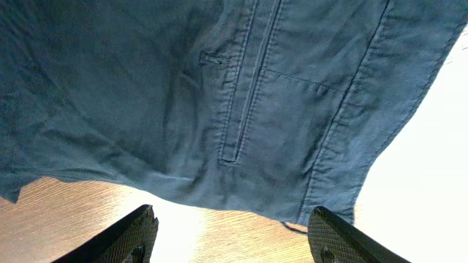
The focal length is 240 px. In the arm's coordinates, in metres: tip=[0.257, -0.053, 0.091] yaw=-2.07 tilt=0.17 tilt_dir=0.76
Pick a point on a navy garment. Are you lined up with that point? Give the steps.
Navy garment: pixel (228, 104)
Going straight down, the gripper lands at: (253, 127)
Offset right in the picture ≈ -0.020 m
Offset up in the picture ≈ 0.018 m
Picture right, in the arm's axes = (cos(yaw), sin(yaw)) = (cos(-2.07), sin(-2.07)) = (-0.479, -0.878)
Picture up, in the arm's axes = (-sin(yaw), cos(yaw)) = (0.878, -0.479)
Move = offset right · picture right + offset up · picture up = -0.020 · (-0.479, -0.878) + 0.018 · (0.878, -0.479) = (0.025, 0.009) m
New position = tip + move = (0.257, -0.053) + (0.025, 0.009) = (0.282, -0.044) m
Length of the move = √(0.025² + 0.009²) = 0.027 m
Lined up (within 0.02 m)? 0.027 ≥ 0.02, so no
